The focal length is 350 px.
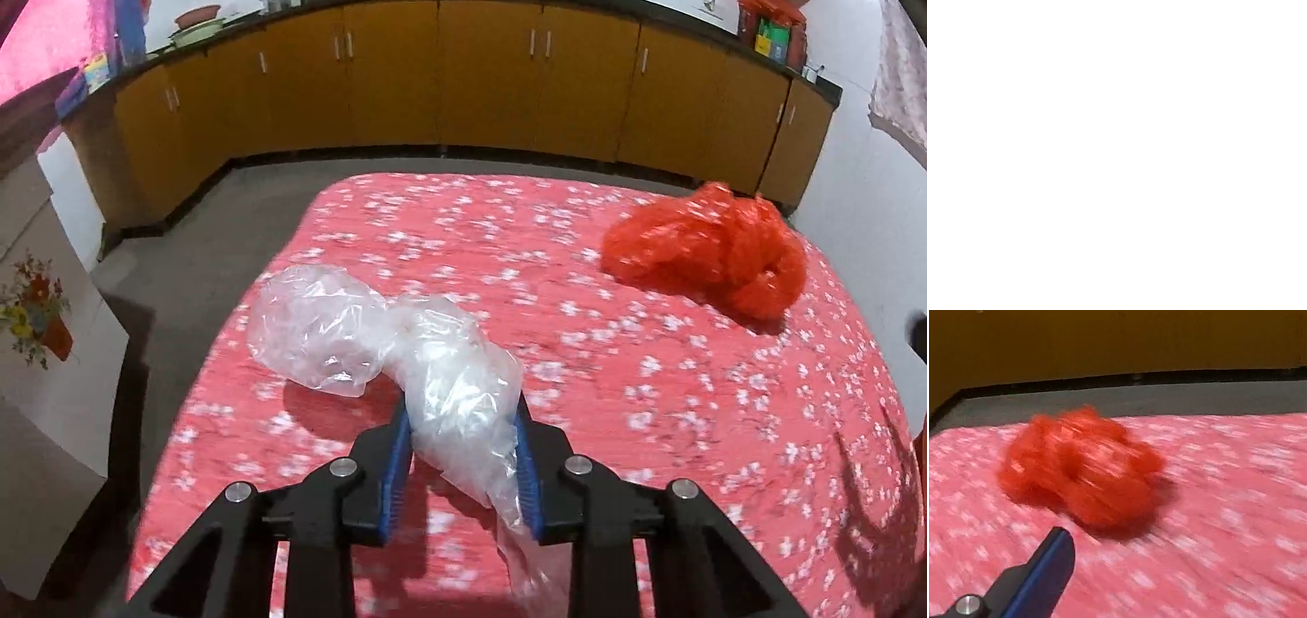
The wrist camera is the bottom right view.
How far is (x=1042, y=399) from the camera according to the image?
1747 millimetres

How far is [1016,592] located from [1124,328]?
151.7 centimetres

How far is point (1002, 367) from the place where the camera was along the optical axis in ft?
5.884

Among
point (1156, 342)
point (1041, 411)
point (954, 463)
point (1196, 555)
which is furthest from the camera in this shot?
point (1041, 411)

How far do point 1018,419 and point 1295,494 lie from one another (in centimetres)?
152.9

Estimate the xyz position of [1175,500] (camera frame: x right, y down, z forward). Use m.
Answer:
(0.044, 0.028, 0.268)

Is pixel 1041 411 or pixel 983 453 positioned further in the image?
pixel 1041 411

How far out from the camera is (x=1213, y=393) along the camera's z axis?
1.432 meters

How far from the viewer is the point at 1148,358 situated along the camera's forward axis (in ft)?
5.014

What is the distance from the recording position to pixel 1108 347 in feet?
5.076

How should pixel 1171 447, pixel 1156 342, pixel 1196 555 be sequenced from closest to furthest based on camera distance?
1. pixel 1196 555
2. pixel 1171 447
3. pixel 1156 342

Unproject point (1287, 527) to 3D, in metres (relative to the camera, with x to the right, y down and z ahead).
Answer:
(0.113, 0.045, 0.218)

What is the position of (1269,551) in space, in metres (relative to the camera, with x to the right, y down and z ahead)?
(0.095, 0.058, 0.208)

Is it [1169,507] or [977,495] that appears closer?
[1169,507]

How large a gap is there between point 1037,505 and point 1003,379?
5.613 ft

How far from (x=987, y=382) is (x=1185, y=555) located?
1909 millimetres

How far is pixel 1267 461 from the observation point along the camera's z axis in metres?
0.276

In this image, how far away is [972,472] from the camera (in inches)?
14.53

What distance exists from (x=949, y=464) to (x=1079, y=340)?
129.7 centimetres

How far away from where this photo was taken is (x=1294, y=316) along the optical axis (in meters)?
1.199

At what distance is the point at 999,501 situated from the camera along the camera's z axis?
12.37 inches

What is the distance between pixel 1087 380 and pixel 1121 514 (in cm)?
157.5

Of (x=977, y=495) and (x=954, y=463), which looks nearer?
(x=977, y=495)
